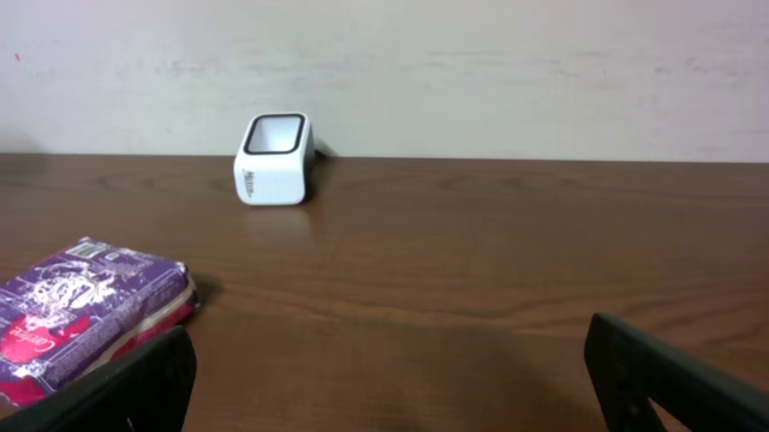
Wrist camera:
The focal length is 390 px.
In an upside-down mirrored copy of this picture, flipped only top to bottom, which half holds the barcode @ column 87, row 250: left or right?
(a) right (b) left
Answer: (b) left
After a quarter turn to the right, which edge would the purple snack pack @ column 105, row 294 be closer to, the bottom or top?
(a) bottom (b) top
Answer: (b) top
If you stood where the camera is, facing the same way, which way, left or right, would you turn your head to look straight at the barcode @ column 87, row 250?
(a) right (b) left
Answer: (b) left
